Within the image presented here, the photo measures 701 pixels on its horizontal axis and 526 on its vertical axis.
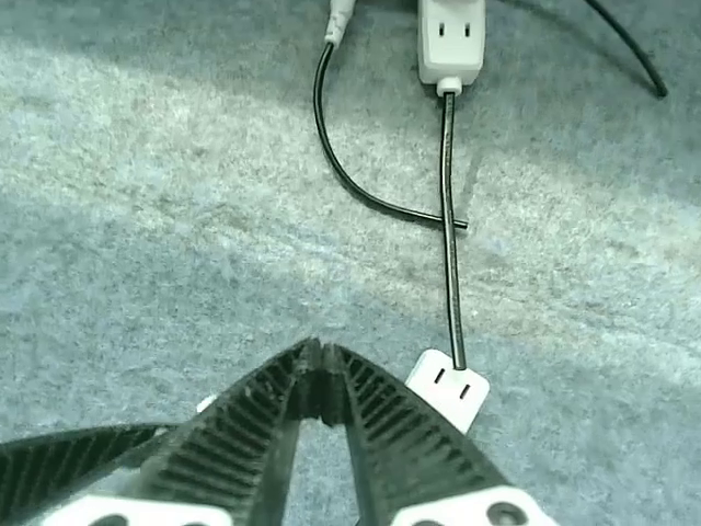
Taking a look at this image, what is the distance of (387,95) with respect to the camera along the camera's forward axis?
0.785 ft

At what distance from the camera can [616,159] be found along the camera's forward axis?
23.9cm

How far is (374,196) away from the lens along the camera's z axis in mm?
229

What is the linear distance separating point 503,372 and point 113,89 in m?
0.225

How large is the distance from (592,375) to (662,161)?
0.109 m

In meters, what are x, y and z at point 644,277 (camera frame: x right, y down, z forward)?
(0.131, 0.007, 0.232)

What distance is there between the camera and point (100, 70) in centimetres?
23.5

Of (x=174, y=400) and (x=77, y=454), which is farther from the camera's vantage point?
(x=174, y=400)

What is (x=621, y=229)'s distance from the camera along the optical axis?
9.22 inches

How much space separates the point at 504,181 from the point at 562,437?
0.120 m

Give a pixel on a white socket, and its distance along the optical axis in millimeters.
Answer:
[448, 389], 204 millimeters

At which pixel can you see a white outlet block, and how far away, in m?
(448, 33), 0.224 m

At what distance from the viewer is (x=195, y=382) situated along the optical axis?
0.716 feet

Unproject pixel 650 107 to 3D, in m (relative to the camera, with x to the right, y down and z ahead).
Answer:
(0.140, -0.077, 0.244)

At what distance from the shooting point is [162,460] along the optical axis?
0.080 metres

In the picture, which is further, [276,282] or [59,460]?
[276,282]

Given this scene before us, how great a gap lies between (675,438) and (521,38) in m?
0.202

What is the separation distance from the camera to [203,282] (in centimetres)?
22.4
